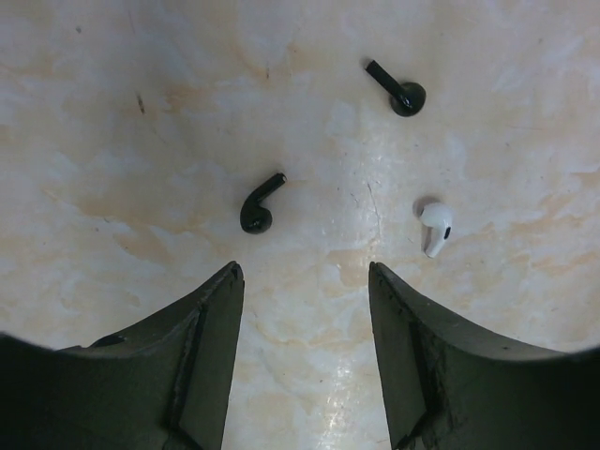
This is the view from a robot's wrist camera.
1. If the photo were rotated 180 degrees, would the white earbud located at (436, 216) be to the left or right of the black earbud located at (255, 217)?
Left
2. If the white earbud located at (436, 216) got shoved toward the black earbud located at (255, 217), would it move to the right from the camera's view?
No
